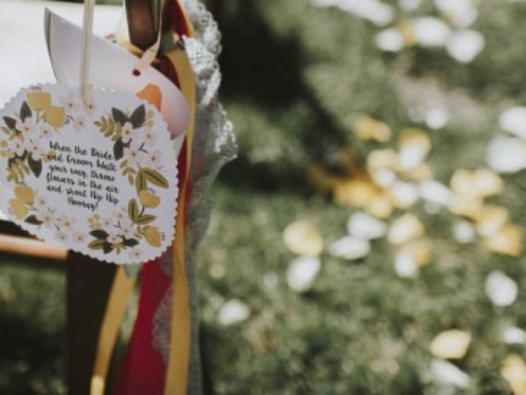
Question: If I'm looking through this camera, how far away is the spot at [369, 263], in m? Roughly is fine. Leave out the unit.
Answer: 1.39

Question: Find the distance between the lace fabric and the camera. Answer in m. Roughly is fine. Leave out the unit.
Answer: 0.97

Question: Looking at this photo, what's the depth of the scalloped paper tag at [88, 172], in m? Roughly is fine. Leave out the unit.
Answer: 0.83

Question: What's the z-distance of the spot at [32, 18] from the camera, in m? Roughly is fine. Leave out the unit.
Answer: 1.18

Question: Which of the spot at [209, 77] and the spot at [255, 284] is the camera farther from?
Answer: spot at [255, 284]

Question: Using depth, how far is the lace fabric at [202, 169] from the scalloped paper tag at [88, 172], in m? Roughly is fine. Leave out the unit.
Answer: 0.16

